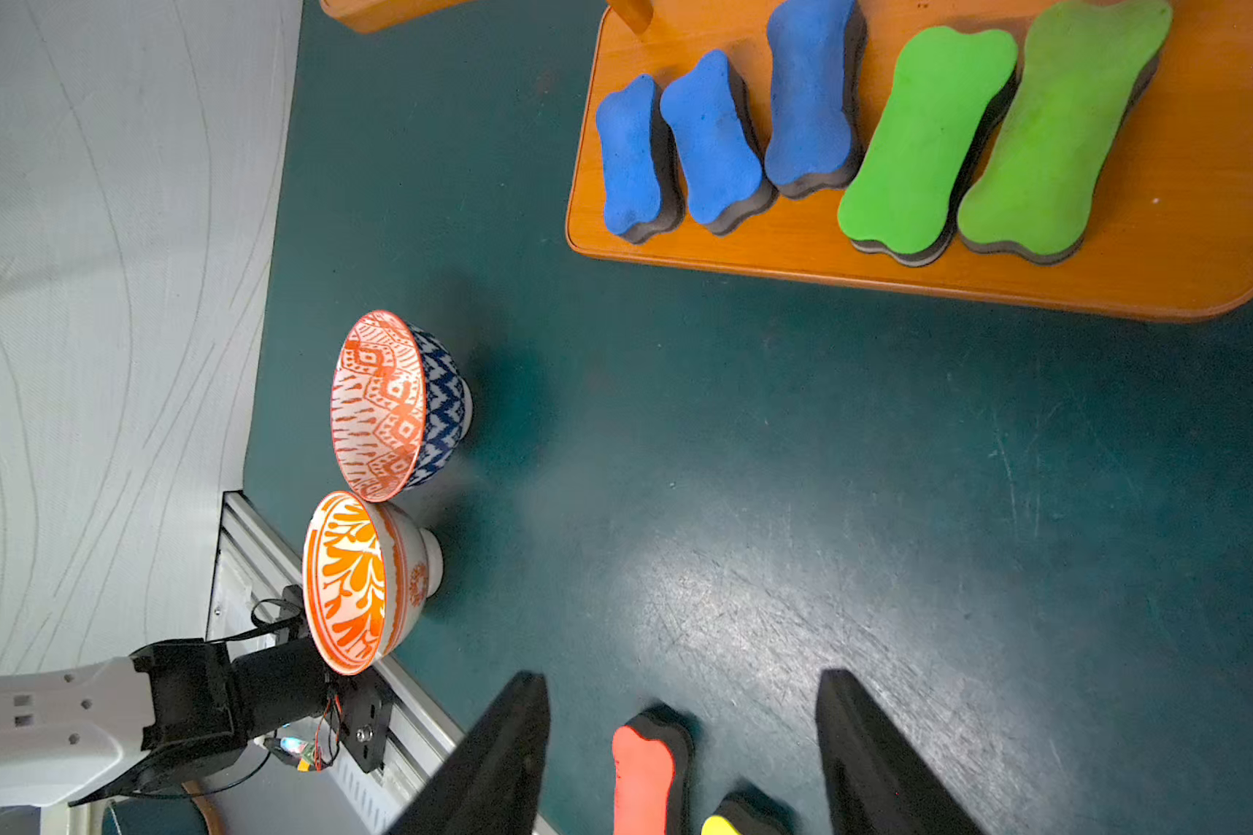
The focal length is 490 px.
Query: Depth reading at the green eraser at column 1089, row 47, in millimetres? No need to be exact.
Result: 152
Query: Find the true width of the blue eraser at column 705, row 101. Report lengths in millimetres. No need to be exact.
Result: 36
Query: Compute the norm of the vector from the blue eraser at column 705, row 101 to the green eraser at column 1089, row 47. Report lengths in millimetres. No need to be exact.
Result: 138
